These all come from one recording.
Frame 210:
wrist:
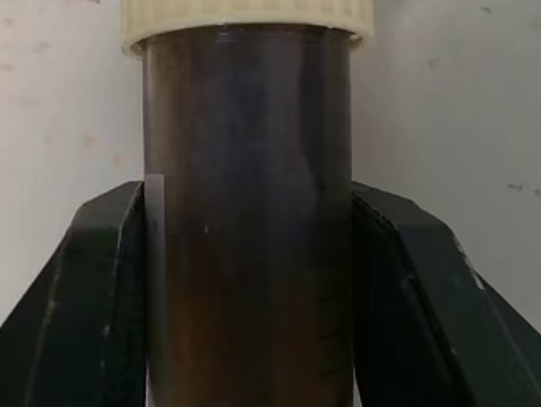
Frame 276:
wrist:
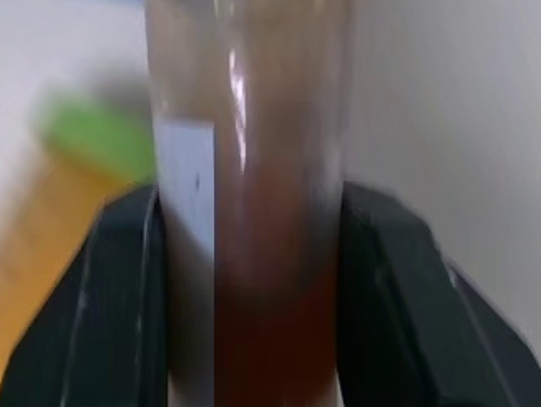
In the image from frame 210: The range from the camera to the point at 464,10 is 0.102 metres.
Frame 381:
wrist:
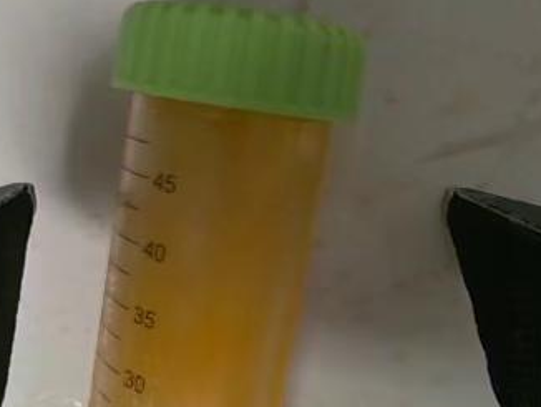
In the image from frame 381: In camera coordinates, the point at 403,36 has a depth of 0.103 metres.
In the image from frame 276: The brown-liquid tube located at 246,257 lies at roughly 0.077 metres from the camera.
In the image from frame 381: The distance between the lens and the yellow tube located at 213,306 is 0.089 metres.
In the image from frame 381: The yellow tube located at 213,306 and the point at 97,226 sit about 0.031 metres from each other.
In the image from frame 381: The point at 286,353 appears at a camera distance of 0.097 metres.
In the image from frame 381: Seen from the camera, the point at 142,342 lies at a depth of 0.090 metres.
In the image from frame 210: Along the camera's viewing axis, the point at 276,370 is 0.080 metres out.
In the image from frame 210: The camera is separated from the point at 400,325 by 0.074 metres.
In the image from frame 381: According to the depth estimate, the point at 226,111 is 0.084 metres from the camera.
